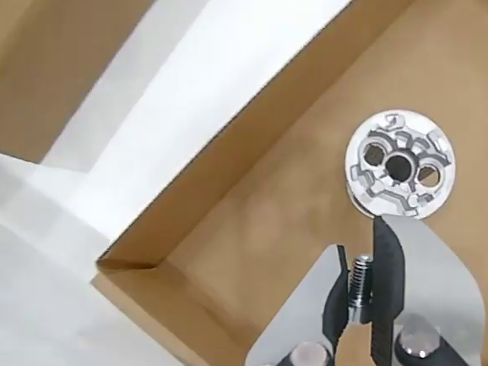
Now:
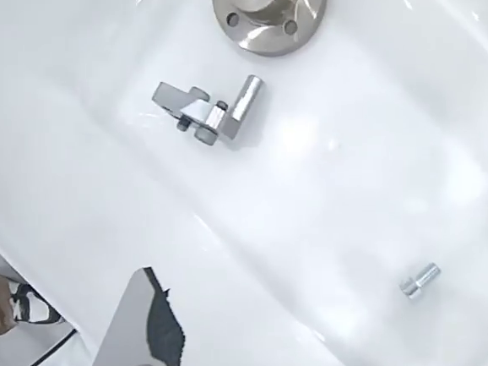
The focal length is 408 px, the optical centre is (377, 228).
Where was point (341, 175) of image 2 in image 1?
out of view
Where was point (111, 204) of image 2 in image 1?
out of view
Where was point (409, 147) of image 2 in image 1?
out of view
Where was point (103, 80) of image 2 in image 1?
out of view
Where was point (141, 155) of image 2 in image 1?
out of view
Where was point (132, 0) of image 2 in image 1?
out of view
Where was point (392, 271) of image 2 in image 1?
out of view
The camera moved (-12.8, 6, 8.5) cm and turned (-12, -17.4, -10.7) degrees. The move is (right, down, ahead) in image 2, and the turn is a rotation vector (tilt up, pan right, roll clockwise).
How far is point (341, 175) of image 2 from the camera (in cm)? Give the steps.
In image 1: out of view, so can't triangulate
Depth ≈ 21.6 cm
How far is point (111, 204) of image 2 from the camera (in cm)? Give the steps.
In image 1: out of view, so can't triangulate
Depth ≈ 23.8 cm
